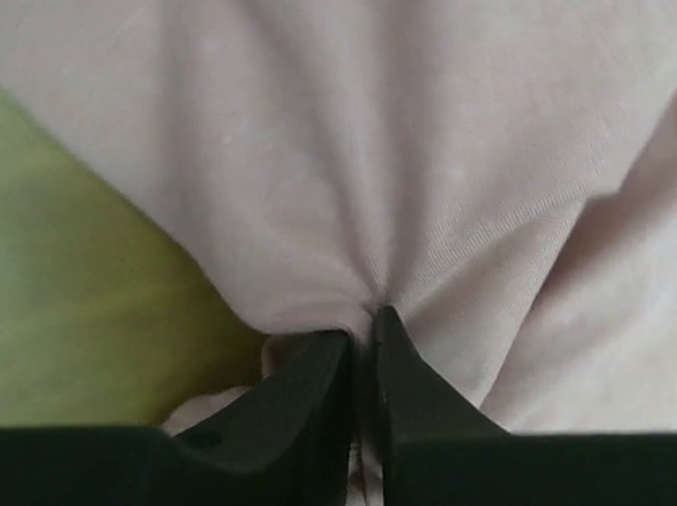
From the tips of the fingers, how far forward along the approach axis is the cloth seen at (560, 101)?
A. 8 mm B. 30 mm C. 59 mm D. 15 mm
B

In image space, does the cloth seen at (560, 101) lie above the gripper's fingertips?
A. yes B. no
A

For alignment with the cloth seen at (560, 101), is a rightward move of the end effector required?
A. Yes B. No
A

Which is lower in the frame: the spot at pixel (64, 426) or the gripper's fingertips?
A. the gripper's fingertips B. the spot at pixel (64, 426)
B

